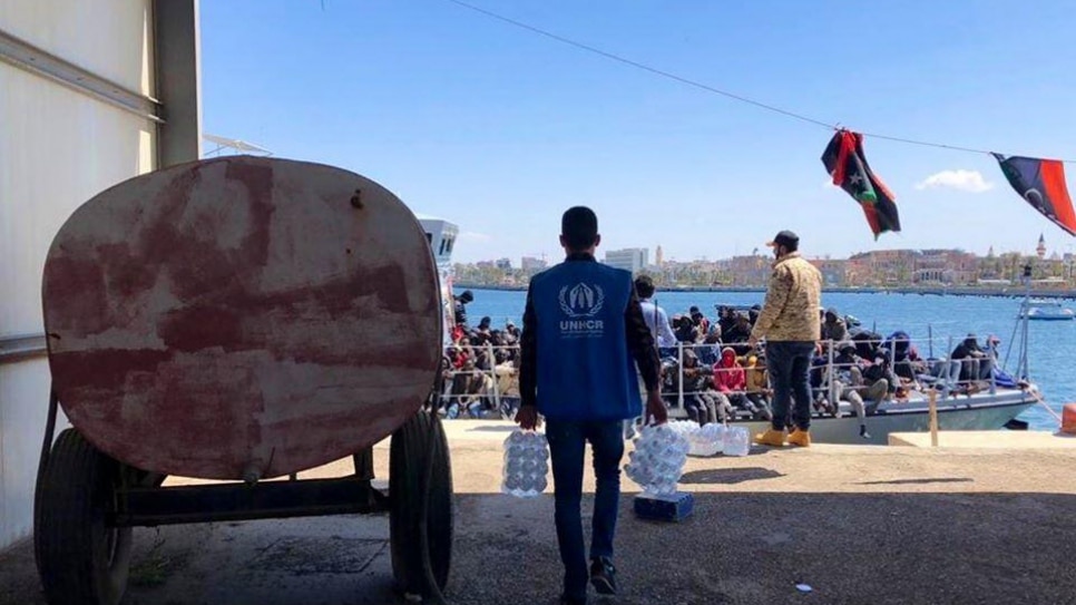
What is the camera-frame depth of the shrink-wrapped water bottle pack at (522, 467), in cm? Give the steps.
Edges: (524, 429), (524, 498)
Actual size parallel to the image plane ≈ 39.2 cm
Apparent size = 498 − 429 = 69 px
Focal length ≈ 780 px
Distance = focal length × actual size ÷ apparent size = 780 × 39.2 ÷ 69 = 443.1 cm
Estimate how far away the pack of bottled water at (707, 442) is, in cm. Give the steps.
Edges: (689, 438), (723, 438)
Actual size parallel to the image plane ≈ 30.8 cm
Apparent size = 723 − 689 = 34 px
Distance = focal length × actual size ÷ apparent size = 780 × 30.8 ÷ 34 = 706.6 cm
